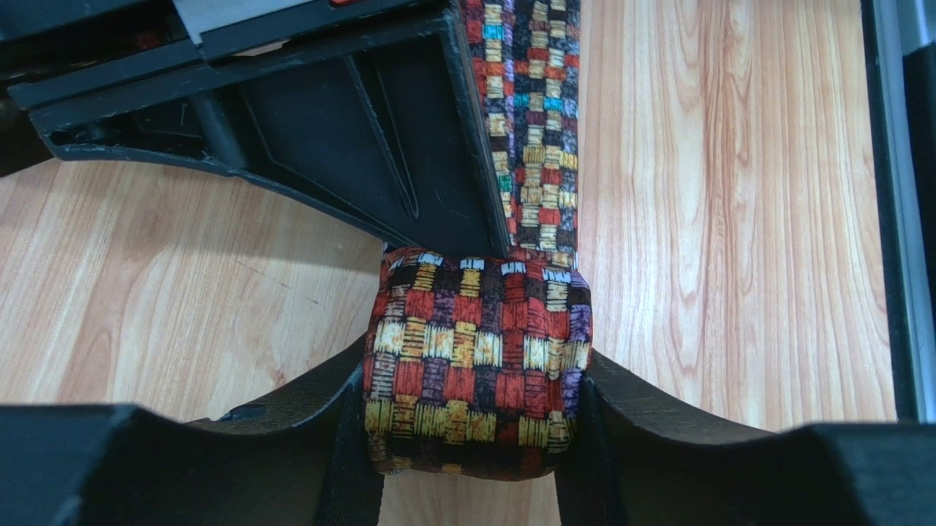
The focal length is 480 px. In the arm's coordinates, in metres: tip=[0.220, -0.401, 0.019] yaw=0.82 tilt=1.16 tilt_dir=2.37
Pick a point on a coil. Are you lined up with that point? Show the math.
Coil: at (478, 361)
Spot straight below the gripper: (472, 327)
Gap right in the image ≈ 0.000 m
Gap up in the image ≈ -0.013 m
Image right, in the arm's axes = (cos(yaw), sin(yaw)) = (cos(0.82), sin(0.82)) = (0.682, 0.731)
Image up, in the arm's axes = (-sin(yaw), cos(yaw)) = (-0.731, 0.682)
Move = gap right × image right + gap up × image up = 0.000 × (0.682, 0.731) + (-0.013) × (-0.731, 0.682) = (0.010, -0.009) m
New position = tip + move = (0.220, -0.401) + (0.010, -0.009) = (0.230, -0.410) m
Length of the move = √(0.010² + (-0.009)²) = 0.013 m
Lined up (within 0.02 m)? 0.013 < 0.02, so yes
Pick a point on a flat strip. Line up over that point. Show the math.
Flat strip: at (539, 131)
Spot straight below the gripper: (472, 327)
Gap right in the image ≈ 0.023 m
Gap up in the image ≈ 0.069 m
Image right, in the arm's axes = (cos(yaw), sin(yaw)) = (cos(0.82), sin(0.82)) = (0.682, 0.731)
Image up, in the arm's axes = (-sin(yaw), cos(yaw)) = (-0.731, 0.682)
Move = gap right × image right + gap up × image up = 0.023 × (0.682, 0.731) + 0.069 × (-0.731, 0.682) = (-0.035, 0.064) m
New position = tip + move = (0.220, -0.401) + (-0.035, 0.064) = (0.185, -0.337) m
Length of the move = √((-0.035)² + 0.064²) = 0.073 m
Lined up before moving (within 0.02 m)? 0.073 ≥ 0.02, so no
